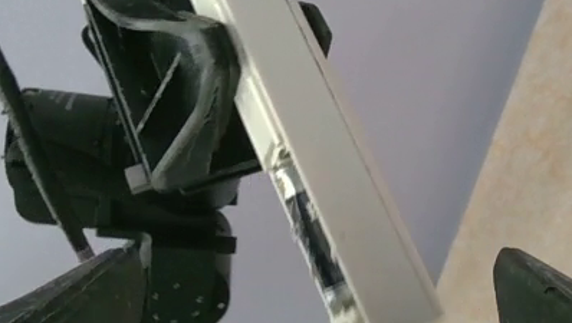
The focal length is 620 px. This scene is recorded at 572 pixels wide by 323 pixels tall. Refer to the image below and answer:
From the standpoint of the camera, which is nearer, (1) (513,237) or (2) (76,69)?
(1) (513,237)

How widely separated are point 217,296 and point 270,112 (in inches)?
8.10

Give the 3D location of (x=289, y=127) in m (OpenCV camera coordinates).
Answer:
(0.001, -0.009, 0.166)

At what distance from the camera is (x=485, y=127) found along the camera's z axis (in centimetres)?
77.6

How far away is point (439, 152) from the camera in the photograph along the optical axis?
0.774 metres

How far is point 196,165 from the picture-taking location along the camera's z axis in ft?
0.748

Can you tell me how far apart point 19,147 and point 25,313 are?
23.5cm

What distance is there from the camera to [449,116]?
0.768 m

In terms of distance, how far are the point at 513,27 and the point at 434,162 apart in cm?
19.5

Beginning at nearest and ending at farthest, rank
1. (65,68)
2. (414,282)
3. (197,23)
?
(414,282)
(197,23)
(65,68)

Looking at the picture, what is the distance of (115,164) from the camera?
0.325 metres

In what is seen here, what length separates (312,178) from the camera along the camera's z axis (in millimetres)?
163

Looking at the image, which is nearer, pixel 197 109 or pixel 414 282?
pixel 414 282

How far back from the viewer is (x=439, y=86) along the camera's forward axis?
2.491 ft

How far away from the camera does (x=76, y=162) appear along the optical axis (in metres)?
0.322

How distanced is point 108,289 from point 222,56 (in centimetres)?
7.5

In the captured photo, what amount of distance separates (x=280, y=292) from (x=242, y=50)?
63.6 centimetres

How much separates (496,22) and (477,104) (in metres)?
0.103

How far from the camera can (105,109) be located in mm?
329

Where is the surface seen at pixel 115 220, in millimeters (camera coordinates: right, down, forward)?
(-92, 32, 344)

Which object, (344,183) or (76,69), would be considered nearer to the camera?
(344,183)

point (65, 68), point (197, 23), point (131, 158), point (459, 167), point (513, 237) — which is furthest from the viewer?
point (459, 167)

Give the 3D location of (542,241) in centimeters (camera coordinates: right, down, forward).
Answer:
(24.4, 7.6, 57.2)
